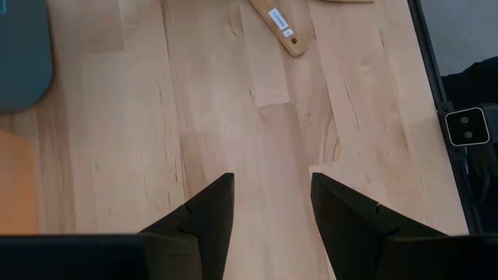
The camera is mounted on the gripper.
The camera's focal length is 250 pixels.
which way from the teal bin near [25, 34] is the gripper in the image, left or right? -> Right
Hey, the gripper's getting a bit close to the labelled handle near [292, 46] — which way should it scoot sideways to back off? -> Left
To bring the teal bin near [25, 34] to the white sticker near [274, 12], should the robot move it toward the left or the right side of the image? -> Right
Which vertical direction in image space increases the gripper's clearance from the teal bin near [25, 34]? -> Down
